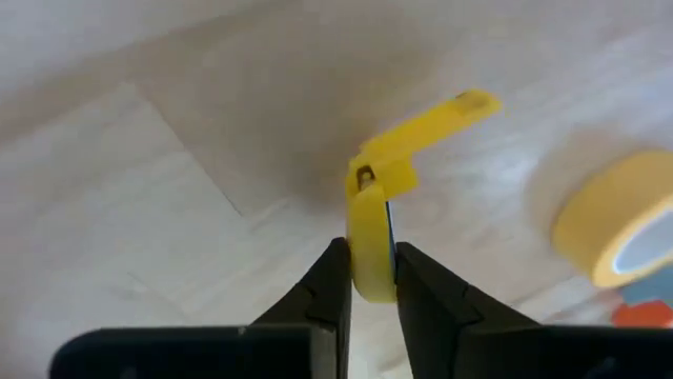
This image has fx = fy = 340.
Input: From this vantage point, how far off is the small yellow stapler at column 370, row 225? Tell me briefly.
Output: About 0.089 metres from the camera.
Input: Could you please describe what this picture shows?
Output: A black gripper holds a small yellow object with an arm sticking out, above a pale surface with a roll of yellow tape at the right.
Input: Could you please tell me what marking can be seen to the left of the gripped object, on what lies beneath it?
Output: A thin, dark diagonal line
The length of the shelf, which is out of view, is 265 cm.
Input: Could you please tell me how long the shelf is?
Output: 265 cm
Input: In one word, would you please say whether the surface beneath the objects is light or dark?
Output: Light
